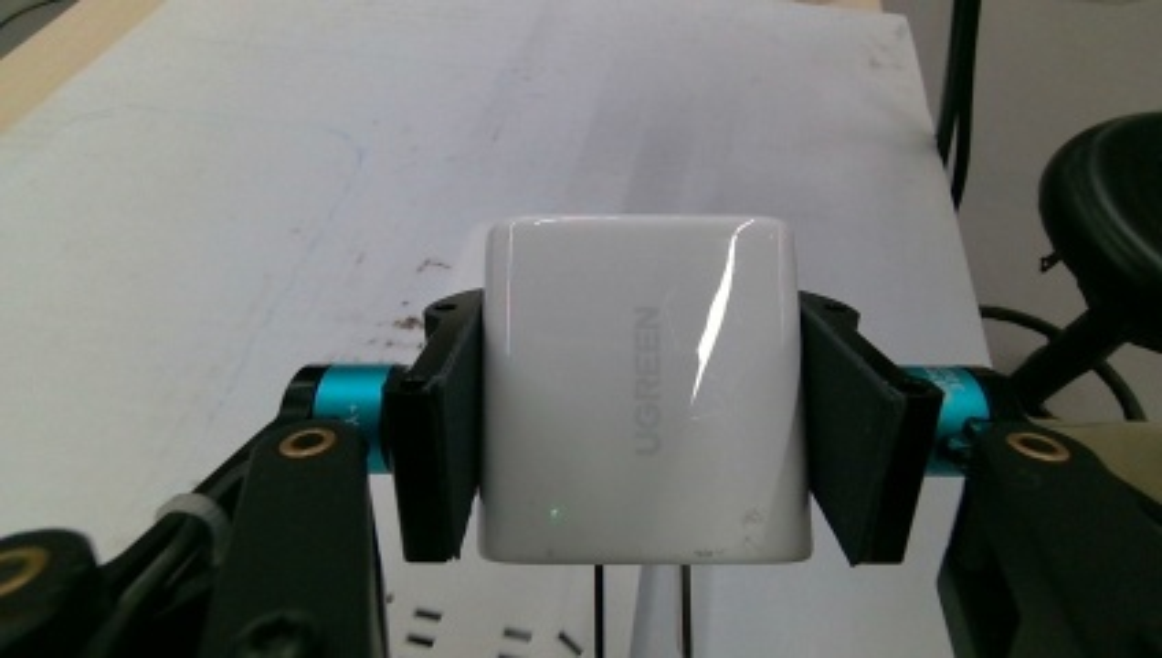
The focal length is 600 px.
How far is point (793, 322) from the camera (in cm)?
8.7
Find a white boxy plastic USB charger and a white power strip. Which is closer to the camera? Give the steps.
White boxy plastic USB charger: pixel (648, 459), depth ≈ 8.6 cm
White power strip: pixel (478, 610), depth ≈ 16.2 cm
Depths: 8.6 < 16.2
Closer to the camera: white boxy plastic USB charger
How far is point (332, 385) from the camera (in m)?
0.08
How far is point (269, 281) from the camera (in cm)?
26.6
